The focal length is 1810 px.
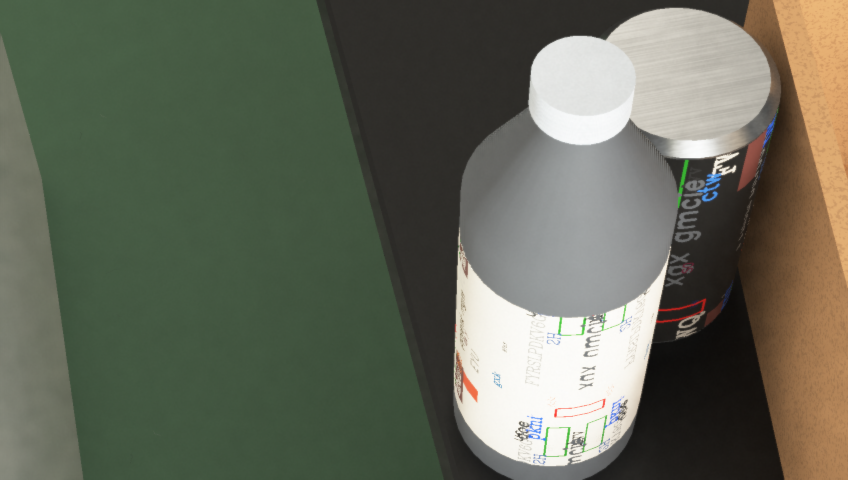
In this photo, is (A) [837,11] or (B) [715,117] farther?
(A) [837,11]

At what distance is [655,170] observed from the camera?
54.9 centimetres

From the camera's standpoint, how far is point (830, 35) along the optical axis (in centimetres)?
66.4

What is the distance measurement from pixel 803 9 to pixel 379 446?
76.7 centimetres

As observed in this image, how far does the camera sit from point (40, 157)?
1.516m

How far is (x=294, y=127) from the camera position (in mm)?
1536

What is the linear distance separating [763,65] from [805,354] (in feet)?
0.324

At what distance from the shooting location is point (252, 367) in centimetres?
139.9

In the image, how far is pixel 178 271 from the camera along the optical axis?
145.0cm

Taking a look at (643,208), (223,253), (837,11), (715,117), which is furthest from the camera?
(223,253)

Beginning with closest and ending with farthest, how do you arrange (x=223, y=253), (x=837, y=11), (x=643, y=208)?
(x=643, y=208) < (x=837, y=11) < (x=223, y=253)

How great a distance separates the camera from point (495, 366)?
598mm

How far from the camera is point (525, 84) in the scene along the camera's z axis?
29.86 inches

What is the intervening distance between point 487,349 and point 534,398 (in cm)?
2.4

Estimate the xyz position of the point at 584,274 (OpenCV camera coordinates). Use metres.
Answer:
(0.048, 0.010, 0.543)

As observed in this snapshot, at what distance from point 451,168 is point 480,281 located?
0.171 metres

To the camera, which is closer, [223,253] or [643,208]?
[643,208]

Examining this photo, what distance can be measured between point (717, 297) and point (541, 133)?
0.558 ft

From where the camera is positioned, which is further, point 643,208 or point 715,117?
point 715,117

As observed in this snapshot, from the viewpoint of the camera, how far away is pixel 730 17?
2.561ft

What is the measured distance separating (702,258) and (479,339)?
9.5 cm

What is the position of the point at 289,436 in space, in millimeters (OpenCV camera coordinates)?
(-102, 148, 1365)

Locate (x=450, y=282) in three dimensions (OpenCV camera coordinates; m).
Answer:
(0.010, 0.016, 0.701)
